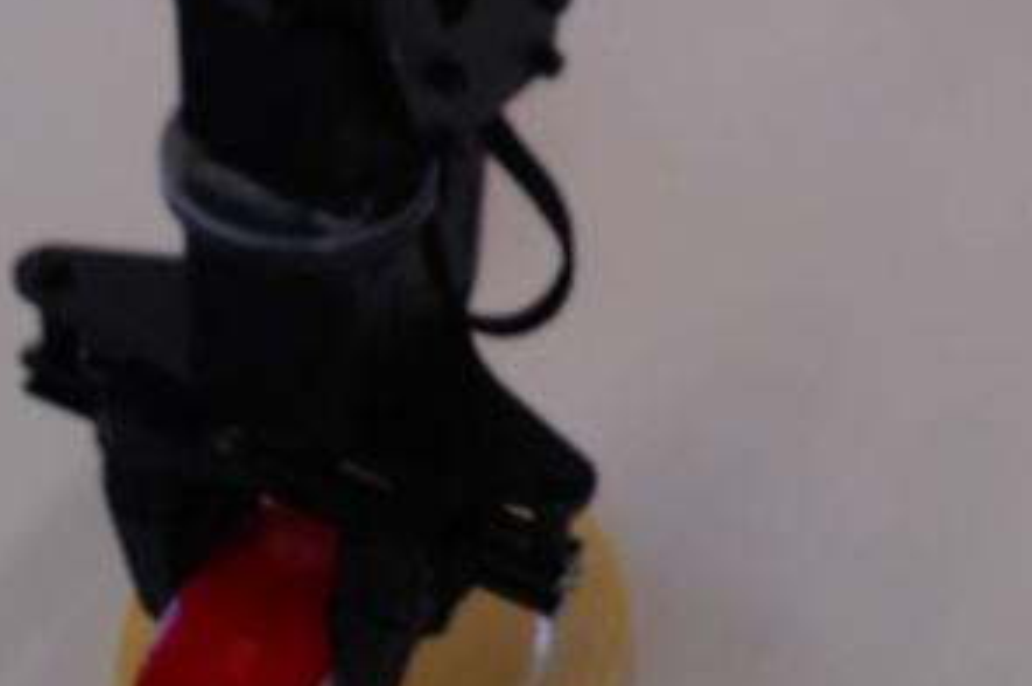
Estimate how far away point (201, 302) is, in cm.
32.3
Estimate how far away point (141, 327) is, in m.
0.343
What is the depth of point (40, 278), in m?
0.347
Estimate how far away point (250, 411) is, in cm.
33.4
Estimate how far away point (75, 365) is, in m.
0.359
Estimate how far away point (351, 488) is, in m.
0.349
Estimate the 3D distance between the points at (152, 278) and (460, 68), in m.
0.087
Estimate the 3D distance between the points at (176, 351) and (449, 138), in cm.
7.1
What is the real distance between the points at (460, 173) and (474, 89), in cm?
3.8
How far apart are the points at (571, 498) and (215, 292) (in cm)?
6.3
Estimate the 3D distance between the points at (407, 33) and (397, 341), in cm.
7.5
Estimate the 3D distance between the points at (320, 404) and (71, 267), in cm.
5.5
